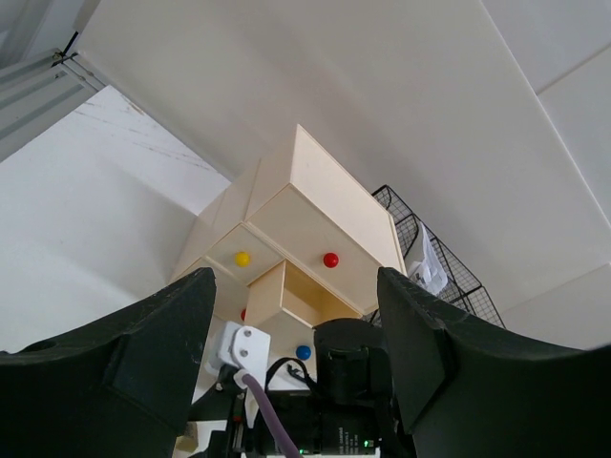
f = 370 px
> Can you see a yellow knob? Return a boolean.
true
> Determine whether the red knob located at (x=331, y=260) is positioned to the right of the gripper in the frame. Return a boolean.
true
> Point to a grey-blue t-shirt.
no grey-blue t-shirt in view
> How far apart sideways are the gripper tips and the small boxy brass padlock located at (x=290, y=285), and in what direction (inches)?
no small boxy brass padlock in view
